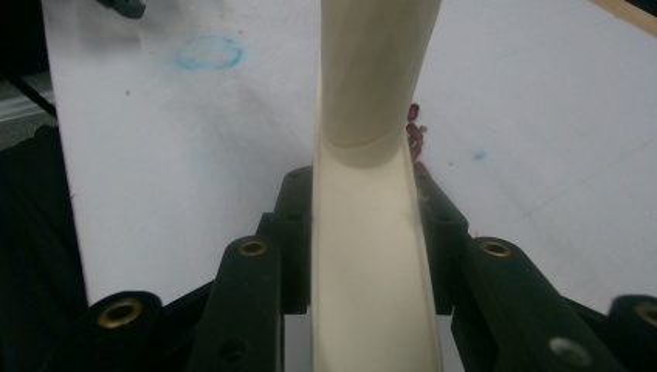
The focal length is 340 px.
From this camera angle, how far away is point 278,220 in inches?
3.23

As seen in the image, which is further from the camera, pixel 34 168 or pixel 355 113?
pixel 34 168

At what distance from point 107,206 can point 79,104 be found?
0.291 ft

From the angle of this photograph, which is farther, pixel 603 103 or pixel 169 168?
pixel 603 103

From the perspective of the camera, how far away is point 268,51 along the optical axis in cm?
26.4

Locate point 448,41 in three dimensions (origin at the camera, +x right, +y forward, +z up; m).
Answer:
(0.105, 0.293, 0.126)

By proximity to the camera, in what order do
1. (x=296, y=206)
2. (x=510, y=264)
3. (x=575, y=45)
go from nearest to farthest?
(x=510, y=264) < (x=296, y=206) < (x=575, y=45)

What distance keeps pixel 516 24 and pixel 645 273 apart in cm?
24.7

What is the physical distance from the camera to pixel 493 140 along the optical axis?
0.742ft

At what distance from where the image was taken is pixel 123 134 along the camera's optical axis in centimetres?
20.6

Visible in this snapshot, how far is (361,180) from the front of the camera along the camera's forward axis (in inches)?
3.69

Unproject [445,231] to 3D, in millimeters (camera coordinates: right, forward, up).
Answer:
(28, 79, -11)

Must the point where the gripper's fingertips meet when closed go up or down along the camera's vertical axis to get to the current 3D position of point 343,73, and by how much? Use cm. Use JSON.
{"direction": "up", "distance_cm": 3.3}

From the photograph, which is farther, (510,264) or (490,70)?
(490,70)

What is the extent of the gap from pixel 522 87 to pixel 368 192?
0.237m

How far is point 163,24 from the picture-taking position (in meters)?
0.276

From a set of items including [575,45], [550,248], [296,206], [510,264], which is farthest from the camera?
[575,45]

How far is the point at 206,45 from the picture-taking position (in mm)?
263

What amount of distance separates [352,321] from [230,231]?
11.7cm

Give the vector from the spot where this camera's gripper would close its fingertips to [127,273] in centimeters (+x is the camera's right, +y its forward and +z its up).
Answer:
(-10.3, 4.5, -3.5)

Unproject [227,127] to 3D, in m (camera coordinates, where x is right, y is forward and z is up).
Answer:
(-0.064, 0.215, 0.037)

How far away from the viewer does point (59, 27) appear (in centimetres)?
26.4

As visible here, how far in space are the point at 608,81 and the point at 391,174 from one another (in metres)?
0.294

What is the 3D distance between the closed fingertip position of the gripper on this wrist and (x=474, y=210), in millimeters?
110

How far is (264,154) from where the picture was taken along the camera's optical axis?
8.04 inches

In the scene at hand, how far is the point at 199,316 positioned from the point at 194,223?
0.377ft

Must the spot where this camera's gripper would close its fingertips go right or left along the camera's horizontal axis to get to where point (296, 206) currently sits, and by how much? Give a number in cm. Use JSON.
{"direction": "left", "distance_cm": 1.7}
